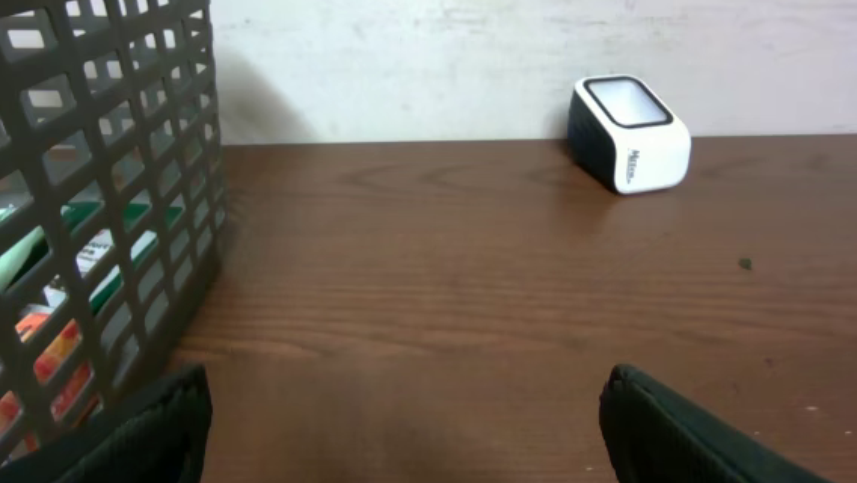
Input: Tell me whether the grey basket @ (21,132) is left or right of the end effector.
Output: left
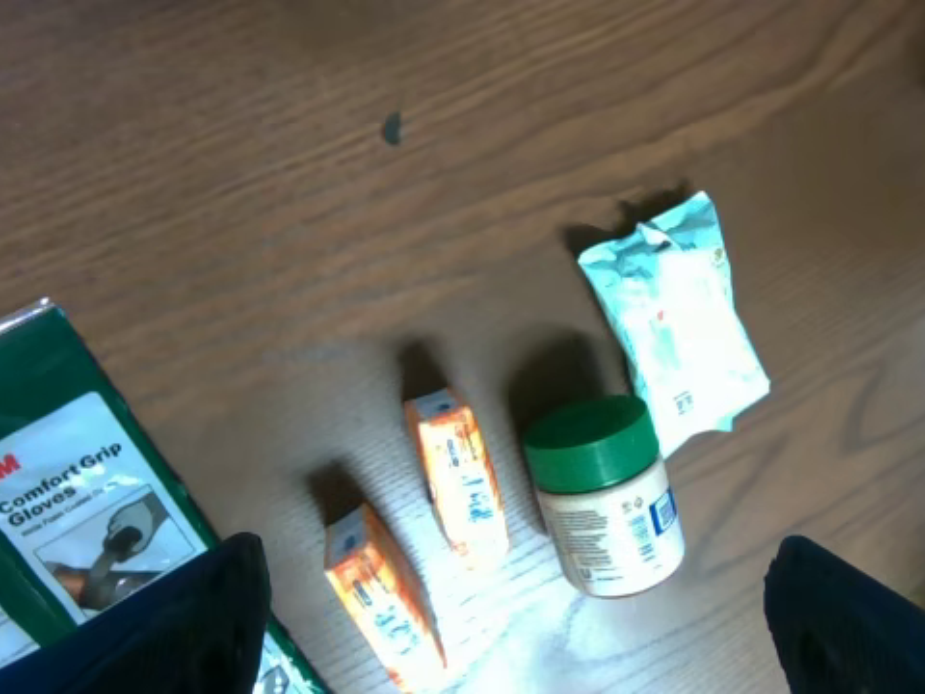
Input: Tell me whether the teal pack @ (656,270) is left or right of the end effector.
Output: right
